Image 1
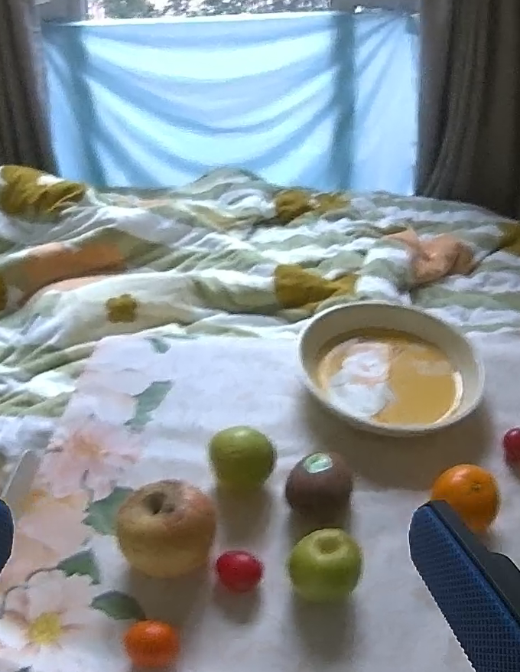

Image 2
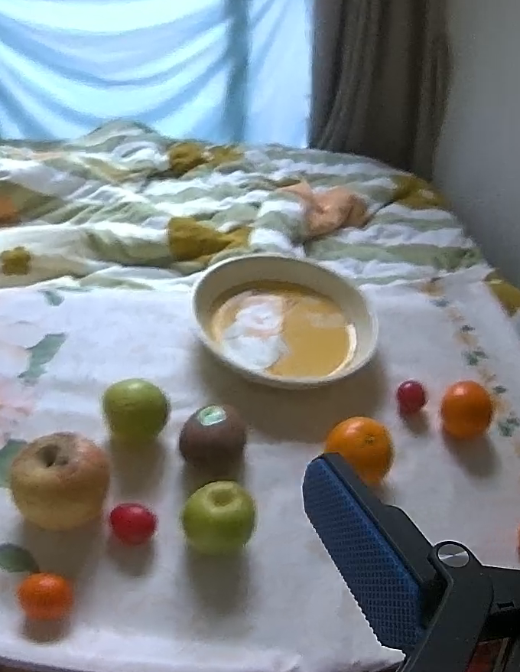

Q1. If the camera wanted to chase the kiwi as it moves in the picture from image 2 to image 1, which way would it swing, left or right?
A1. Right

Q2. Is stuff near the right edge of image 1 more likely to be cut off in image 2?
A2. No

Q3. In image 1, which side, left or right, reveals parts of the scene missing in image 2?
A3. Left

